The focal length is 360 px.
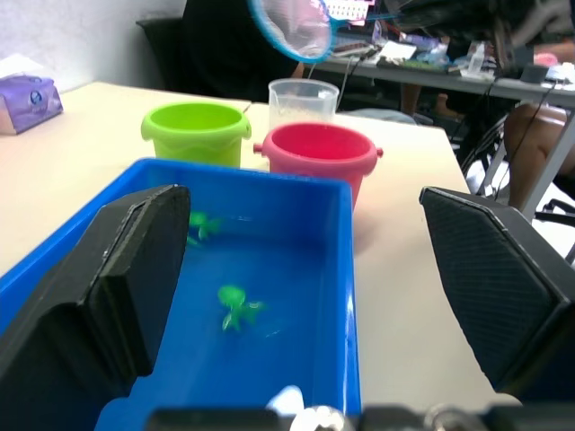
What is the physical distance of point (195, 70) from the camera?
36.50 inches

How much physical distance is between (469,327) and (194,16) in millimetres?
1011

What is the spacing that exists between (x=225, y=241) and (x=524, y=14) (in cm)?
28.8

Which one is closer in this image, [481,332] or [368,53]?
[481,332]

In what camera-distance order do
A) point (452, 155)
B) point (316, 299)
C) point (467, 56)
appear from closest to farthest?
point (316, 299) → point (452, 155) → point (467, 56)

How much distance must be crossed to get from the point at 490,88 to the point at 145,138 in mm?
1025

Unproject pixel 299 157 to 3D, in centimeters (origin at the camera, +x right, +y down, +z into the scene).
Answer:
(1.3, -4.9, 31.1)

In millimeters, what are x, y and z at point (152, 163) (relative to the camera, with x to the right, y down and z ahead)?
(-117, -43, 308)

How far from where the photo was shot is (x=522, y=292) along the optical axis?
5.9 centimetres

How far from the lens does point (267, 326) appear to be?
0.234 meters

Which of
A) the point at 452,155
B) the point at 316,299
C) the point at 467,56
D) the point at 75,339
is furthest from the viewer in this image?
the point at 467,56

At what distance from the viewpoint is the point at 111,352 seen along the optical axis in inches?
2.30

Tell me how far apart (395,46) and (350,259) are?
52.89 inches

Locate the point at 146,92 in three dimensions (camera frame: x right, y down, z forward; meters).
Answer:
(-0.294, -0.255, 0.742)

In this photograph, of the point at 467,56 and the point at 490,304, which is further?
the point at 467,56

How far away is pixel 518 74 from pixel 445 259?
47.73 inches

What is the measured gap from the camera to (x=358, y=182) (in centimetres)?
32.8

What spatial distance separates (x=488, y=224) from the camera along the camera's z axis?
0.068m

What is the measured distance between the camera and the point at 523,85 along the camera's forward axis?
0.986 metres

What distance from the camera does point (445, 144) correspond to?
56.9 centimetres

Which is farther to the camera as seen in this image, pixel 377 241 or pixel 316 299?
pixel 377 241

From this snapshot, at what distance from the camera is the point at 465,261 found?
0.075 m

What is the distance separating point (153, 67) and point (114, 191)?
823 mm
